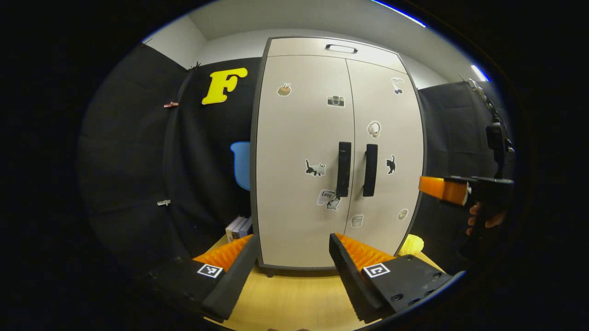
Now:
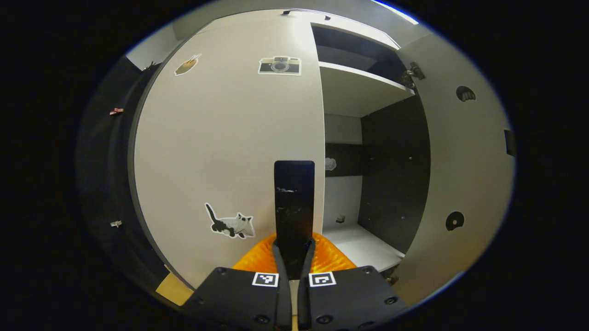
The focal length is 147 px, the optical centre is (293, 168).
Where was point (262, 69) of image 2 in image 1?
[328, 102]
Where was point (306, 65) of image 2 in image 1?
[347, 101]
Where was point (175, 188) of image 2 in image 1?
[289, 152]
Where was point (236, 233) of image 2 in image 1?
[317, 173]
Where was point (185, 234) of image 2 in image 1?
[288, 176]
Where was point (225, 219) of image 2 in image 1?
[313, 166]
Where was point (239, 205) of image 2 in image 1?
[321, 160]
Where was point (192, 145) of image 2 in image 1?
[301, 134]
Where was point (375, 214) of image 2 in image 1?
hidden
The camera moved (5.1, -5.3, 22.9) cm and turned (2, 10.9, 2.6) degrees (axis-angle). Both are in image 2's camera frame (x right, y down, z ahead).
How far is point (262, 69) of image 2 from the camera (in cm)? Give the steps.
In image 1: (328, 102)
Lens distortion: too large to triangulate
Depth ≈ 13.1 cm
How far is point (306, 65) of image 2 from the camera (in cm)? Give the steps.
In image 1: (347, 101)
Lens distortion: too large to triangulate
Depth ≈ 13.8 cm
